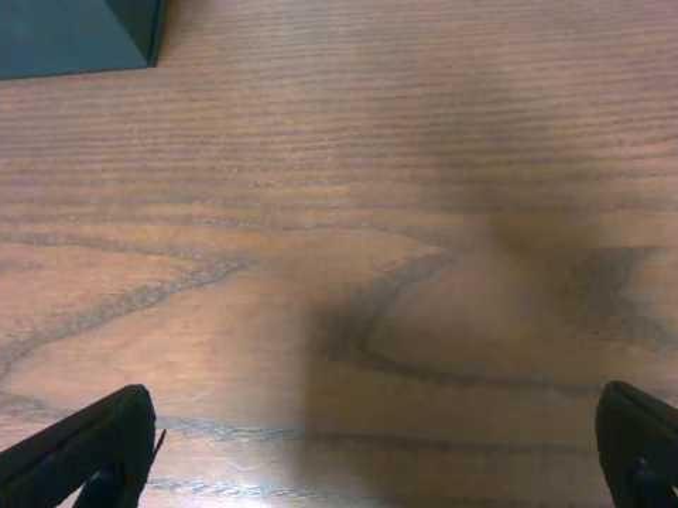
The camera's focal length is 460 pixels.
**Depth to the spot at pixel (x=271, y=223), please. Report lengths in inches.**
7.5 inches

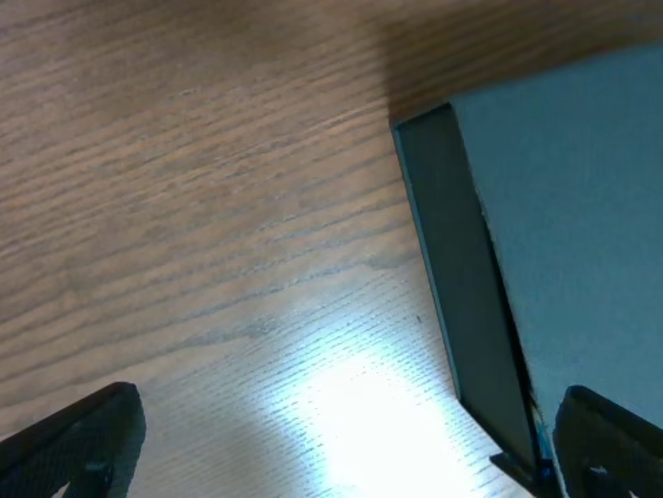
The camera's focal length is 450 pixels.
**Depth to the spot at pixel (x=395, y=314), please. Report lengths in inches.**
10.6 inches

